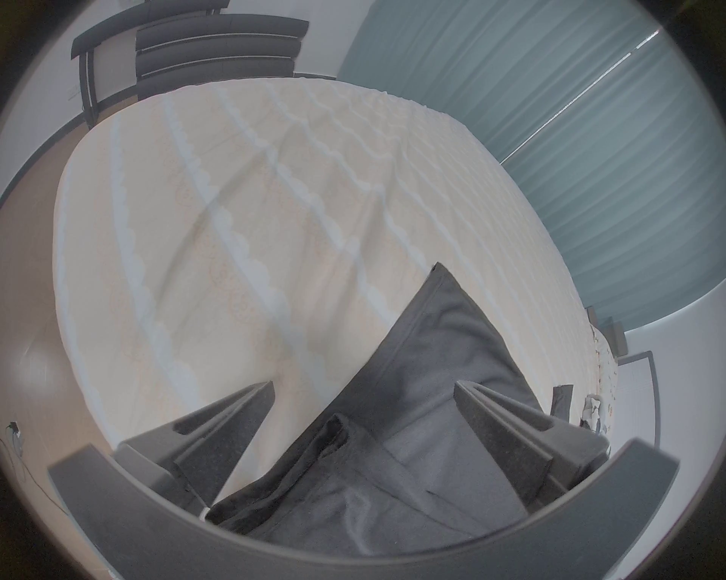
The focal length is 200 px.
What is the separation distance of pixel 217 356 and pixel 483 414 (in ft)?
0.466

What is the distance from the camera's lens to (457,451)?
0.451ft

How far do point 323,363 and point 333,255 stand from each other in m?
0.087

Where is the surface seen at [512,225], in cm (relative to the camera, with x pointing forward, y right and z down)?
(43.6, 40.7, -17.7)

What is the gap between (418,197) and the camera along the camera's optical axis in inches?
10.11

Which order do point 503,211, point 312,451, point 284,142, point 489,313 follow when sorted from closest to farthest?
point 312,451
point 284,142
point 489,313
point 503,211

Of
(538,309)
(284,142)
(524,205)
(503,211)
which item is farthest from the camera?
(524,205)

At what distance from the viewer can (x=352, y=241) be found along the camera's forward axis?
6.43 inches

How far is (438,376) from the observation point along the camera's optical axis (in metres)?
0.160

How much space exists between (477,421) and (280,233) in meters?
0.174

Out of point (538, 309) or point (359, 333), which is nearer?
point (359, 333)

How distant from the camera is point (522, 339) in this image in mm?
265

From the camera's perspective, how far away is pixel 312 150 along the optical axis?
206 millimetres

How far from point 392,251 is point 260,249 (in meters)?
0.124

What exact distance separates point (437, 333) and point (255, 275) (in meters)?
0.165

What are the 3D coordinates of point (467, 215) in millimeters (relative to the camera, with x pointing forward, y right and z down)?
(309, 185, -132)

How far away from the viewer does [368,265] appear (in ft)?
0.582

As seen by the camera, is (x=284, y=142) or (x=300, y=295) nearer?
(x=300, y=295)

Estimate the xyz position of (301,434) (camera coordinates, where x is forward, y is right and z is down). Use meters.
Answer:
(0.104, -0.038, 0.091)

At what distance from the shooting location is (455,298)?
0.657ft

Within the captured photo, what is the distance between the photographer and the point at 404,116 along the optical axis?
39.0 centimetres

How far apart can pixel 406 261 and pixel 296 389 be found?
0.510ft

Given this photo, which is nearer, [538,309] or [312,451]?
[312,451]
